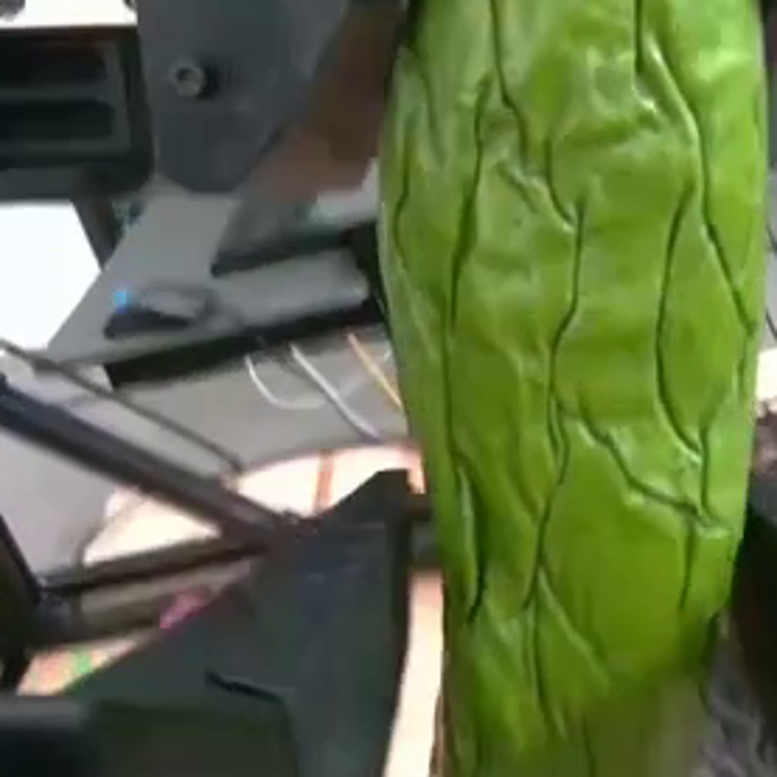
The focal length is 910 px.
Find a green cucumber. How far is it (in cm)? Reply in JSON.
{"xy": [576, 119], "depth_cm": 7.7}
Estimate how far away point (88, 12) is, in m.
0.125
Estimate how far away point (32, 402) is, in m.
0.545
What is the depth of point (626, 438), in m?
0.084
